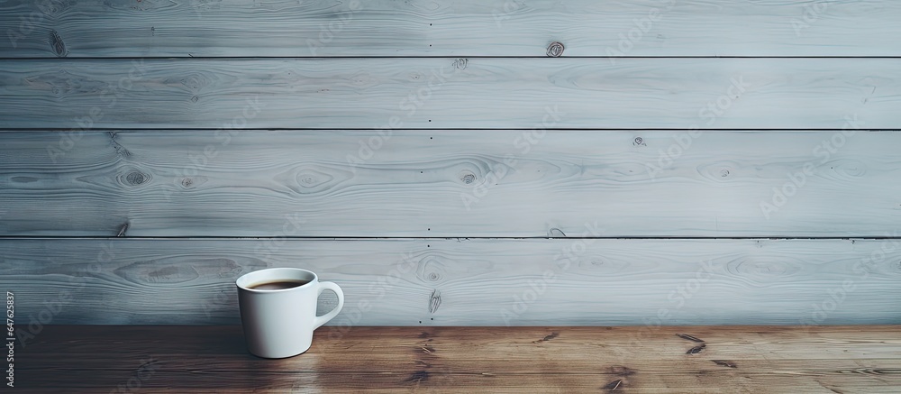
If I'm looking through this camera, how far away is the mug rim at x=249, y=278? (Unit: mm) 675
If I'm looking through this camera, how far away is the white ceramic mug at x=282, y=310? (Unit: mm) 638
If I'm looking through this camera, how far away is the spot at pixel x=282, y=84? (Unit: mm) 730
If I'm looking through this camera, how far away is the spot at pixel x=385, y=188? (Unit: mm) 740
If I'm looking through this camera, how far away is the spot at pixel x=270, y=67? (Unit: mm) 729
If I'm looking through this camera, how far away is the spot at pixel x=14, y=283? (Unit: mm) 748
